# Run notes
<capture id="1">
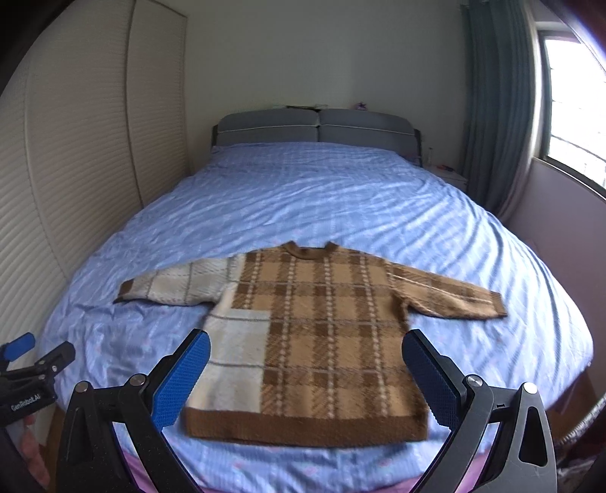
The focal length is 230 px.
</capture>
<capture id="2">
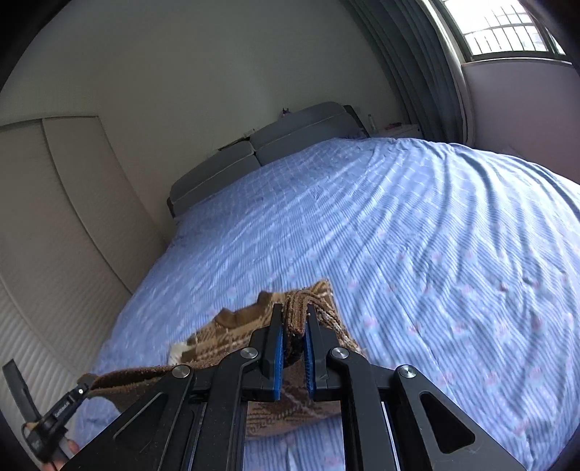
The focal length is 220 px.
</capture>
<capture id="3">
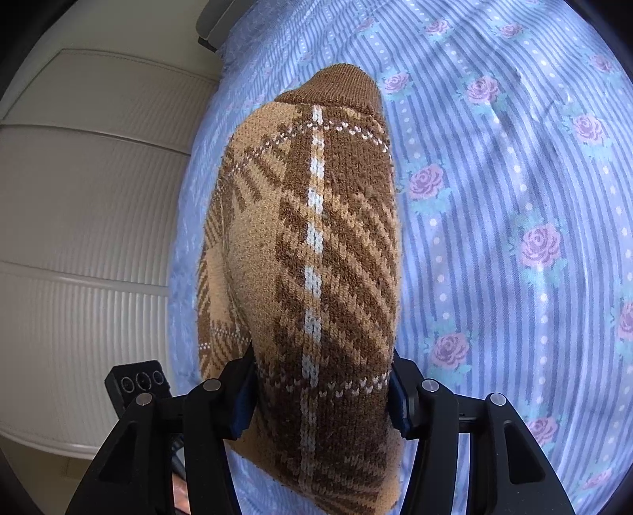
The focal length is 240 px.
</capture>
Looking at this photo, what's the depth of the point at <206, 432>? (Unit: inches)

2 inches

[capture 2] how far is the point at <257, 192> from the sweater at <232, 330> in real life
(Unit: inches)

40 inches

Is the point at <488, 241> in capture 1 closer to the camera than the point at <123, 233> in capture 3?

yes

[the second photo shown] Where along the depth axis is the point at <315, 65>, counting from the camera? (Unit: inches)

64 inches

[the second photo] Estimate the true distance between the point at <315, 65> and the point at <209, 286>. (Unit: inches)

87 inches

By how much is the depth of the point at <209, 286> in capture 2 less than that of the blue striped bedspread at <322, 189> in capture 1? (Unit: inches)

14 inches

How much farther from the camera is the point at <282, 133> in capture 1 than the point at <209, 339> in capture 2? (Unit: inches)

54 inches

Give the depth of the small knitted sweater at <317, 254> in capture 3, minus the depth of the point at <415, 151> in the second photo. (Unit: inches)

-28 inches

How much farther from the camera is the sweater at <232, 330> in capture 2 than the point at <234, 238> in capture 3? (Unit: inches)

11 inches

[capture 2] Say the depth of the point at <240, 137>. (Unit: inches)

74 inches

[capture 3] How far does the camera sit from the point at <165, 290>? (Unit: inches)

45 inches

